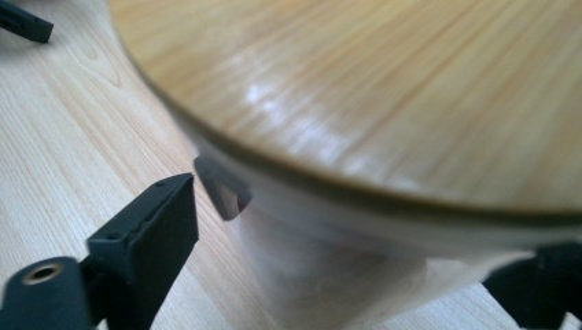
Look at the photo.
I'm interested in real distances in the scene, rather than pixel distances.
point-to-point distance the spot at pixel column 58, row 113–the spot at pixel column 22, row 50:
4.0 inches.
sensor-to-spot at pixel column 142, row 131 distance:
8.6 inches.
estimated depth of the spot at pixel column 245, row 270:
6.5 inches.
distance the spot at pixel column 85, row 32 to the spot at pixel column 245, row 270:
11.0 inches.
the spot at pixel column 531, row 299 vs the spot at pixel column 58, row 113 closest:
The spot at pixel column 531, row 299.
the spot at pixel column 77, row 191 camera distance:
7.5 inches.
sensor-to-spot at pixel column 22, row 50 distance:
10.6 inches.
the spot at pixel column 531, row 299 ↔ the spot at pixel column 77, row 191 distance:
9.0 inches.
